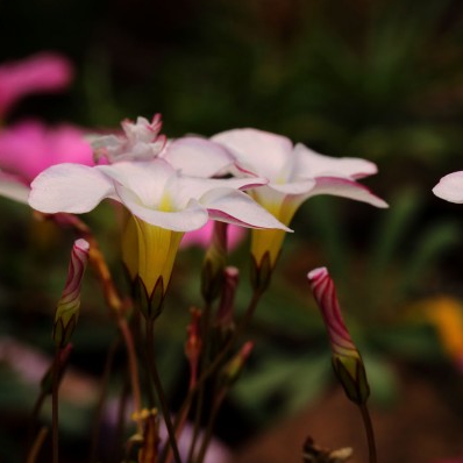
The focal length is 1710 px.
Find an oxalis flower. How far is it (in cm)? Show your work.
Pixel: (149, 211)
Opposite edges: (30, 194), (284, 229)
Apparent span = √((284 - 30)² + (229 - 194)²) = 256 px
Physical span ≈ 3.2 cm
Distance from the camera = focal length · physical span / apparent span = 1710 · 3.2 / 256 = 21.4 cm
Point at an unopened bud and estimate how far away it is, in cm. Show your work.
Pixel: (340, 339)
Opposite edges: (317, 269), (362, 404)
Apparent span = √((362 - 317)² + (404 - 269)²) = 142 px
Physical span ≈ 1.8 cm
Distance from the camera = focal length · physical span / apparent span = 1710 · 1.8 / 142 = 21.7 cm
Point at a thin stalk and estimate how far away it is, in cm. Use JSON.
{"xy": [170, 432], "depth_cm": 22.0}
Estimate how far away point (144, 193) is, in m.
0.215
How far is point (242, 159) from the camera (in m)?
0.236
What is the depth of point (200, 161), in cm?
22.8
